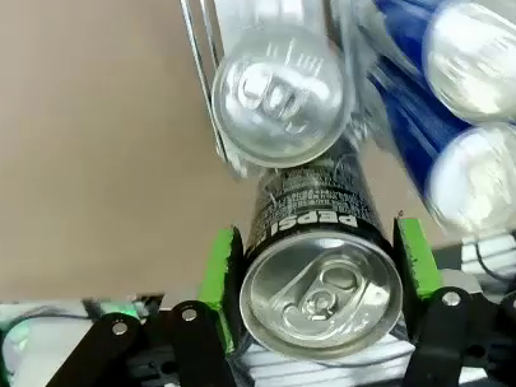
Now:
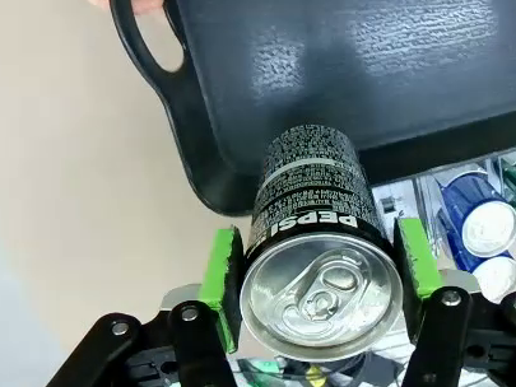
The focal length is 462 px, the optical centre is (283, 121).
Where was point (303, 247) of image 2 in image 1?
moved
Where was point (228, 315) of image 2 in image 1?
on the gripper
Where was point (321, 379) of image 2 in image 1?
hidden
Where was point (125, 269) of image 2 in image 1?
out of view
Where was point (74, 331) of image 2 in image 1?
out of view
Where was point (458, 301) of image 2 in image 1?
on the gripper
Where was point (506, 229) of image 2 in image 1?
out of view
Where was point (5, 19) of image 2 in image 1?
out of view
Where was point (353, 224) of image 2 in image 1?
on the gripper
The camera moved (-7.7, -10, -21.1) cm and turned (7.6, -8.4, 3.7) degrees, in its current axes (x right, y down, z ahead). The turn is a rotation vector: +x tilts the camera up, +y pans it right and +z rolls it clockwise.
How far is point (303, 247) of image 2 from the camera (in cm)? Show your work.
Match in image 1: it moved, so can't triangulate
Depth by eye ≈ 12.9 cm
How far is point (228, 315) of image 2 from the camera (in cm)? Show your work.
Match in image 1: it moves with the camera, so can't triangulate
Depth by eye ≈ 11.4 cm
